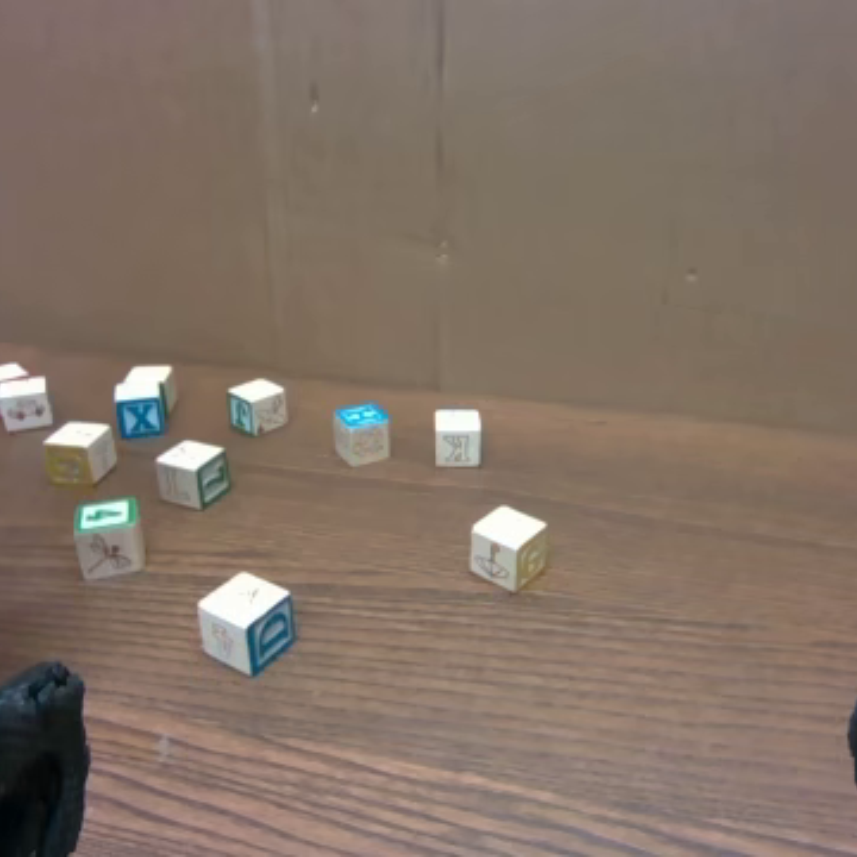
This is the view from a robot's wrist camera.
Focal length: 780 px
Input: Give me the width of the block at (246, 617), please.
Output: Approx. 0.044 meters
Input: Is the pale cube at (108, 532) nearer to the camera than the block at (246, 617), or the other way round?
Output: The block
